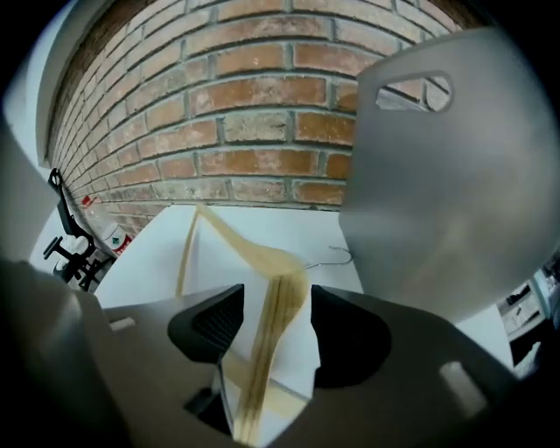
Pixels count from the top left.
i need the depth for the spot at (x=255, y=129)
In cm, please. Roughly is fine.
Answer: 19 cm.
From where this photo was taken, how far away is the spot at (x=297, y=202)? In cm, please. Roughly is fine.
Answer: 27 cm.
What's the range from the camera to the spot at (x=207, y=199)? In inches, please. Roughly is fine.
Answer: 11 in.
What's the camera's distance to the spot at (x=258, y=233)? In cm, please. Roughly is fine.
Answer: 23 cm.
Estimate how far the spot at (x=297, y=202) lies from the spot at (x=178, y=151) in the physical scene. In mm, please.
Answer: 276 mm.
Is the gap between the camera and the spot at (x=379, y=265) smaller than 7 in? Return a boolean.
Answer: True
